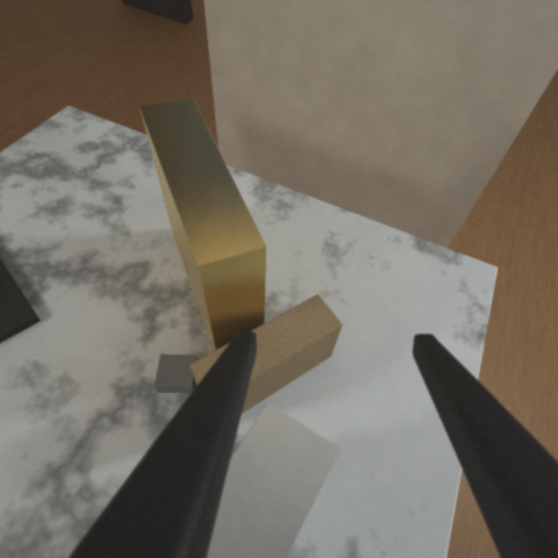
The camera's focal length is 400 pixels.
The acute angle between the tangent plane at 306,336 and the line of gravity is 89 deg.
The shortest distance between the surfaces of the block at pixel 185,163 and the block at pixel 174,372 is 1.4 centimetres.
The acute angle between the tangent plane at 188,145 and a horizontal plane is 0 deg.
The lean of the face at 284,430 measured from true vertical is 90 deg.
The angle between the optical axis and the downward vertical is 34 deg.
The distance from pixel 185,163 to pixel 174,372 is 16.3 centimetres.
